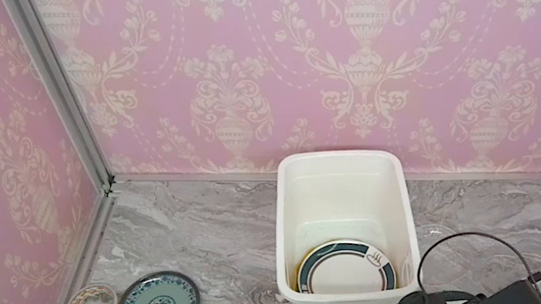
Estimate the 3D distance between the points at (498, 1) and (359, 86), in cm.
29.7
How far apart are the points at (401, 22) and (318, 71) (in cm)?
18.6
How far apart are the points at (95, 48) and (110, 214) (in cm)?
36.4
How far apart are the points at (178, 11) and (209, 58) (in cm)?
10.3
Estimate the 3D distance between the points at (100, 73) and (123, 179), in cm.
28.2
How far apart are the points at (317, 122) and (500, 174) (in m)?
0.462
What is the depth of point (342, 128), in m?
1.169
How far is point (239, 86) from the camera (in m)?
1.085
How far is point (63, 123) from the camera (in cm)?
110.7
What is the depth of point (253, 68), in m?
1.057
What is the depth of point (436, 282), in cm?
106.5
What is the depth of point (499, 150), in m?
1.218
